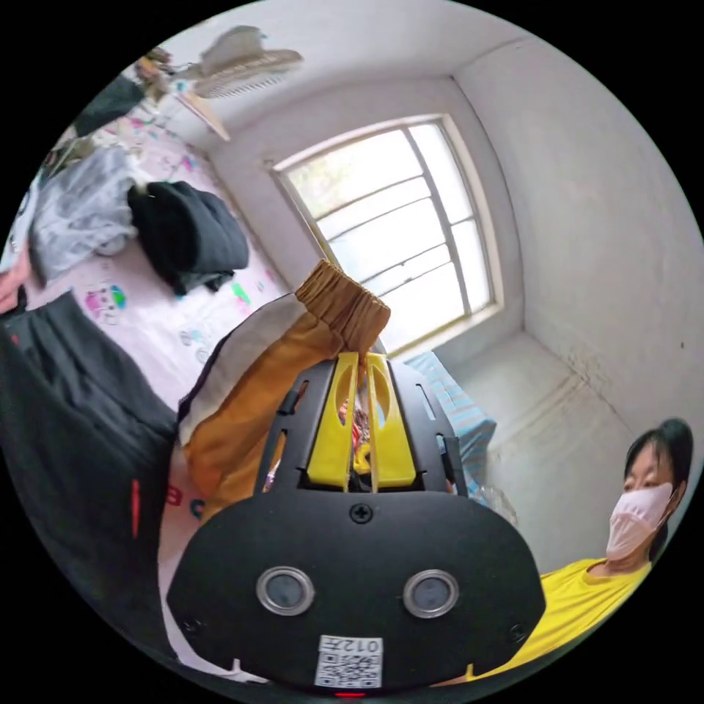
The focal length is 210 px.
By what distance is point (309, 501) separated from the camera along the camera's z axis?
49 millimetres
